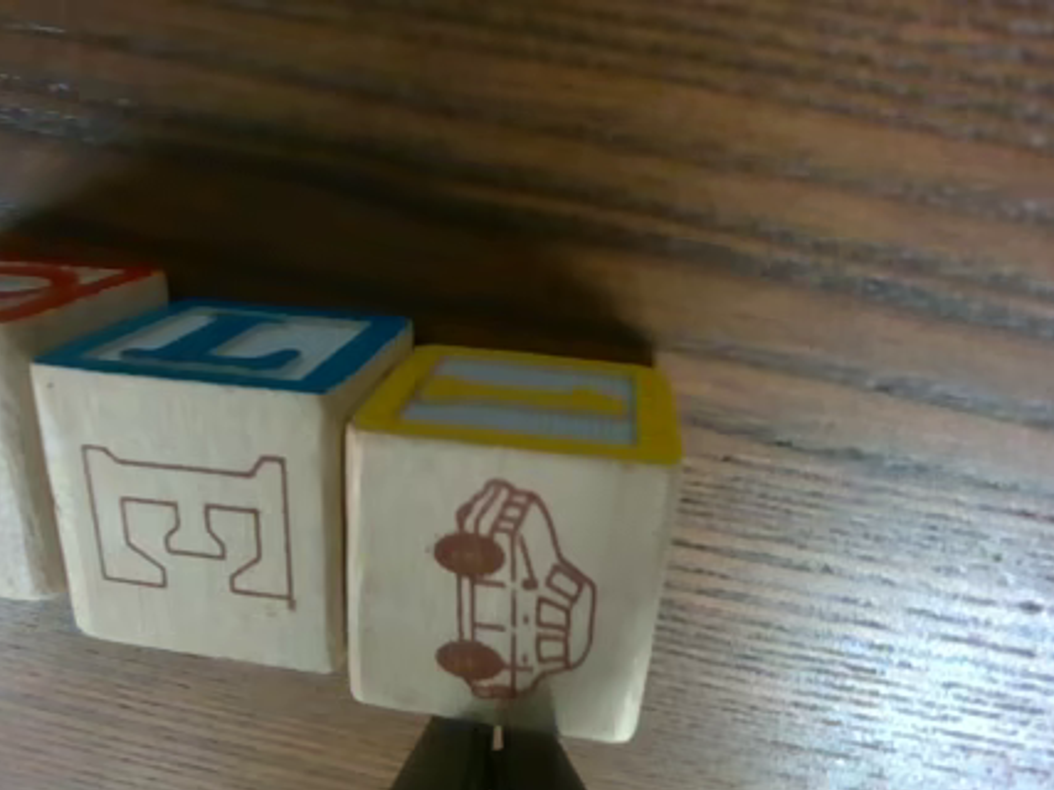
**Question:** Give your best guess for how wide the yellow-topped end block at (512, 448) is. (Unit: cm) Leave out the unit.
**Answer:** 2.9

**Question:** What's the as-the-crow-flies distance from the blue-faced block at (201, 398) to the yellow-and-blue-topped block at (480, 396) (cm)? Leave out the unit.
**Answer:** 2.7

